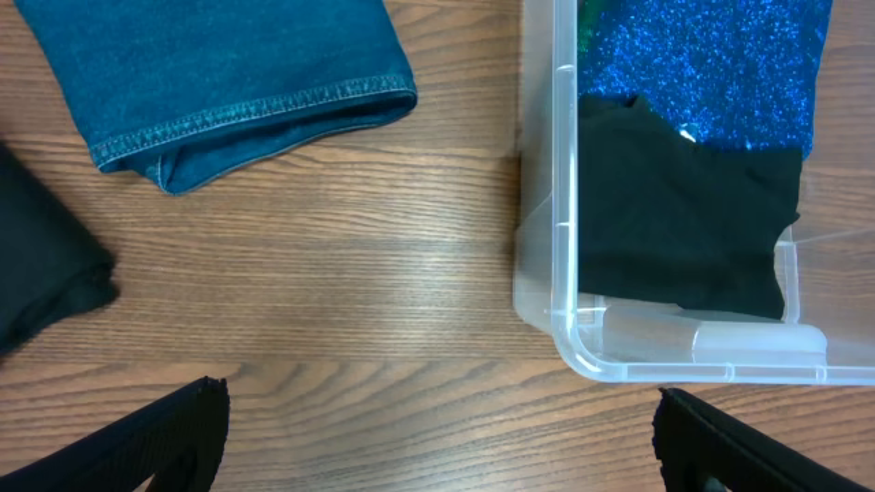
Which half, top or bottom, does the container at (736, 357) occupy after the frame is given a three-quarter turn anticlockwise?
Answer: Bottom
Going by the picture, should the container at (736, 357) be shifted left or right to make it more off-centre?
Answer: Right
